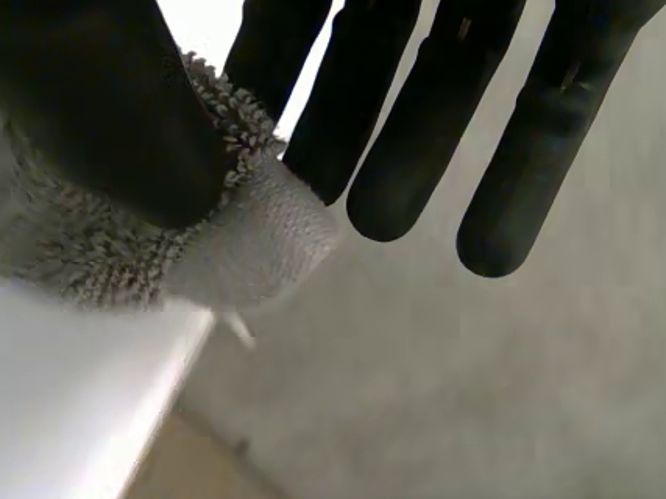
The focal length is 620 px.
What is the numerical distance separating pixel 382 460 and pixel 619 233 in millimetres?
582

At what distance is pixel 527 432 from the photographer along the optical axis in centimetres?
98.1

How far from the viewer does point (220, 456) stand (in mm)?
1098

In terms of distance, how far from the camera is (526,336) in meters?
0.869

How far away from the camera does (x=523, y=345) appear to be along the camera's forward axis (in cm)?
87.9

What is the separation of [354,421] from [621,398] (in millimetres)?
414

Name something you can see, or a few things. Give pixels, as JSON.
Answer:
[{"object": "grey towel", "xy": [123, 239]}]

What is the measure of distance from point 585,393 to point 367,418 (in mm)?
343

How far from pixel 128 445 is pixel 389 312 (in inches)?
27.82

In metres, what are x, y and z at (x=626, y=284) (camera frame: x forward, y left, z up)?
(0.790, -0.370, -0.045)

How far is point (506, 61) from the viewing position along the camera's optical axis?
66.2cm

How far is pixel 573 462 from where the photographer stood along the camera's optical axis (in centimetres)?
99.9

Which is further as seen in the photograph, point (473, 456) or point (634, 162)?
point (473, 456)

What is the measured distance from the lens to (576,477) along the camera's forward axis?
1020 mm

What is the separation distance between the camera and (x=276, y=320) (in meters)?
0.940

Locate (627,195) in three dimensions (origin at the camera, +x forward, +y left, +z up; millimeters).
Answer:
(722, -339, 62)

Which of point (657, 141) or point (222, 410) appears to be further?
point (222, 410)

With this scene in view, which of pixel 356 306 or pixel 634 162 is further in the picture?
pixel 356 306
